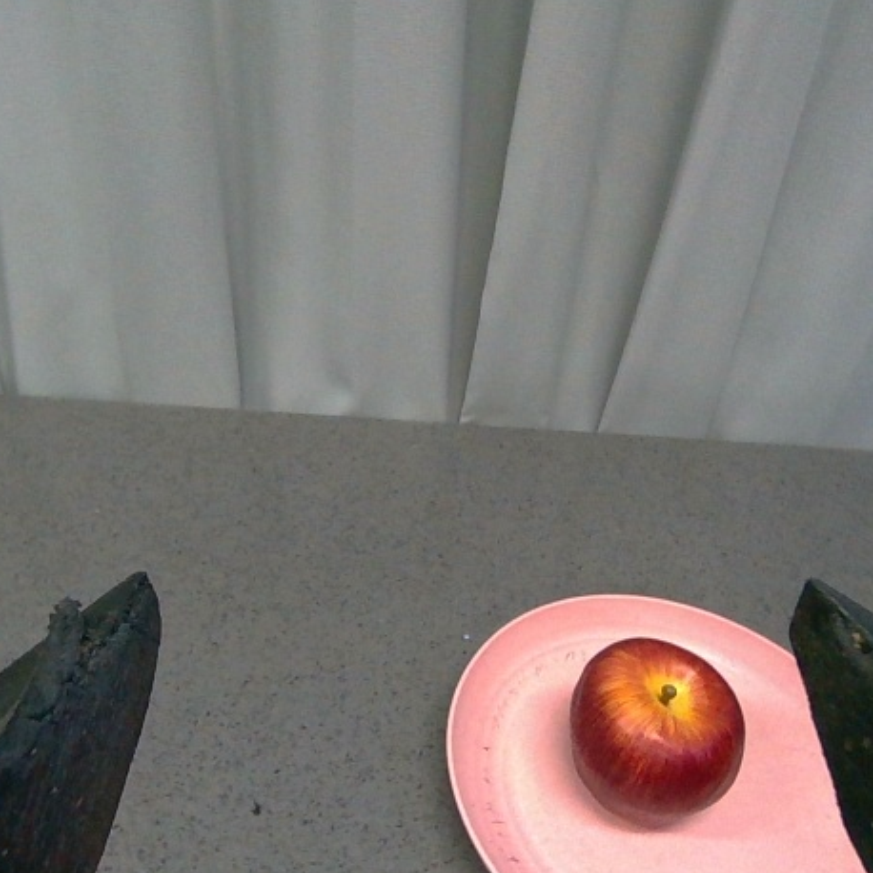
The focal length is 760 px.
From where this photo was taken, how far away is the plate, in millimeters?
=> 357
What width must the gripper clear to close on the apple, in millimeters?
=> 77
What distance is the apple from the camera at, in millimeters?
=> 340
